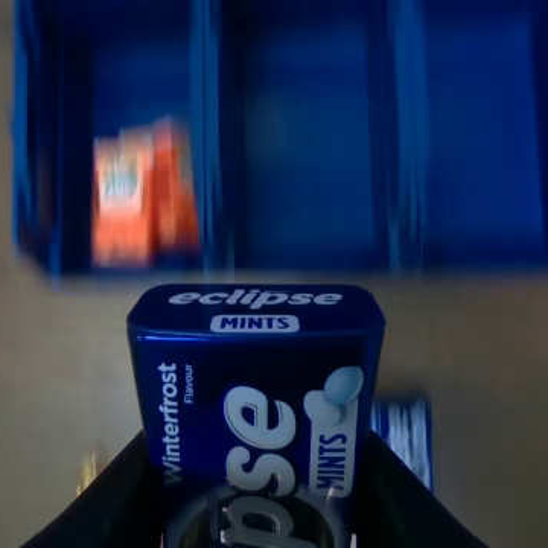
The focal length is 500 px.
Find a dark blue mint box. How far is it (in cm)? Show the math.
Pixel: (256, 355)
Opposite edges: (142, 414), (369, 417)
Apparent span = sqrt((369 - 142)^2 + (417 - 414)^2) = 227 px
Physical span ≈ 3.6 cm
Depth = focal length * physical span / apparent span = 500 * 3.6 / 227 = 7.9 cm
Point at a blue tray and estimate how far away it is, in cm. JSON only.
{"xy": [317, 78], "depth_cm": 27.6}
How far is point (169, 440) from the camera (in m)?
0.081
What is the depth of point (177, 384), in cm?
7.7
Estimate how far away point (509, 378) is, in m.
0.291
